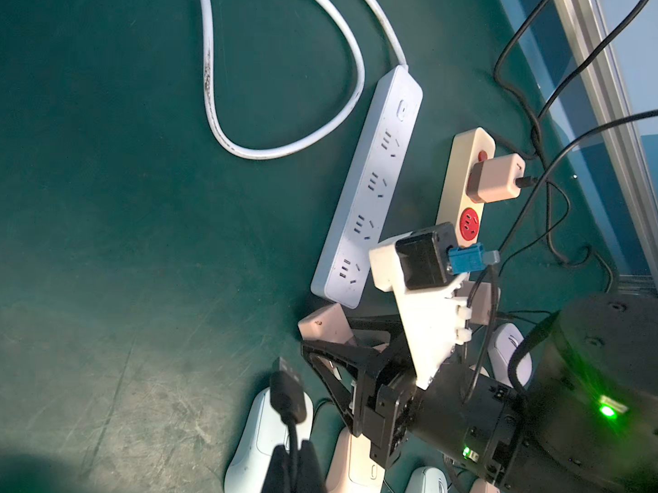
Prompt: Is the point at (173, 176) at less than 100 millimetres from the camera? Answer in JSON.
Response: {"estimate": false}

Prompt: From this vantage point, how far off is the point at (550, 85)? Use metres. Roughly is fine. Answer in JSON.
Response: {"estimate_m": 0.55}

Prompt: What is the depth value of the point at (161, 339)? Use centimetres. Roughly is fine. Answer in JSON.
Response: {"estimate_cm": 21}

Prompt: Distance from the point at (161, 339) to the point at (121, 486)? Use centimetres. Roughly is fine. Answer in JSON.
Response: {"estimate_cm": 10}

